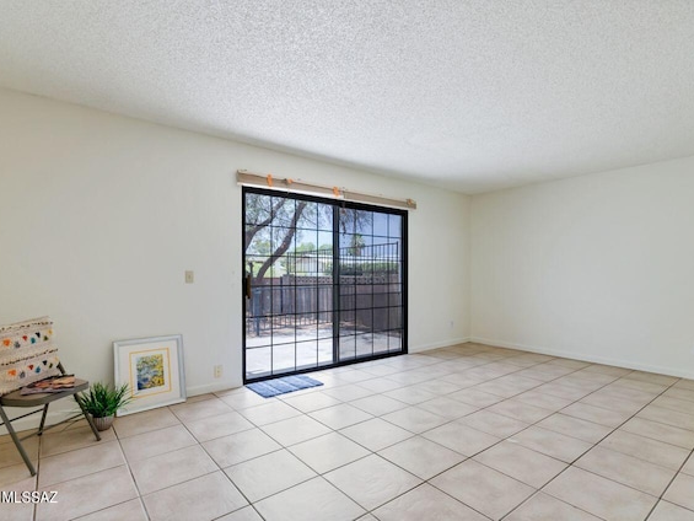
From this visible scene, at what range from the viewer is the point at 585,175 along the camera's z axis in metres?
4.97

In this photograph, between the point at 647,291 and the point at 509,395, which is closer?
the point at 509,395

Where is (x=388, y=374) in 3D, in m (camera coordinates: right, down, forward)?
(0.48, 1.31, 4.32)

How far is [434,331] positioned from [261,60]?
454 centimetres

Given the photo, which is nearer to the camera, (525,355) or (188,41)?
(188,41)

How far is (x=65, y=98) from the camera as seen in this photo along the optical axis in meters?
2.88

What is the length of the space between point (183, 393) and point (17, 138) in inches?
94.7

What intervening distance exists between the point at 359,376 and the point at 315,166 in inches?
97.5

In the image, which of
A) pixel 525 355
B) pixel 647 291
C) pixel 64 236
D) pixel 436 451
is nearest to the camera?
pixel 436 451

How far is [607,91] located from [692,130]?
58.4 inches

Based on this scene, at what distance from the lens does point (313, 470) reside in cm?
223

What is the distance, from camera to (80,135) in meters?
2.99

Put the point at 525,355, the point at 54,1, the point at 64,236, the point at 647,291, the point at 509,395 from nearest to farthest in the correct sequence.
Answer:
the point at 54,1 → the point at 64,236 → the point at 509,395 → the point at 647,291 → the point at 525,355

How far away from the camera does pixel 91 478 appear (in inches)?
83.6

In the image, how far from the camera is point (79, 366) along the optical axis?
2.96 m

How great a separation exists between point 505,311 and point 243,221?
13.9ft

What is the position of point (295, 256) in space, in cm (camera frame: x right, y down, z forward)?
(-59, -5, 427)

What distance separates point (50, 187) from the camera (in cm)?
287

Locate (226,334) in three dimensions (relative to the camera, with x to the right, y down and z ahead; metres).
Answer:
(-1.21, 0.74, 3.73)

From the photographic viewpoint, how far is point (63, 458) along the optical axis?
2.35 metres

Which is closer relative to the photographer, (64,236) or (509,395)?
(64,236)

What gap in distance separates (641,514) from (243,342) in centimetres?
325

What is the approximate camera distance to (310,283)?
442 cm
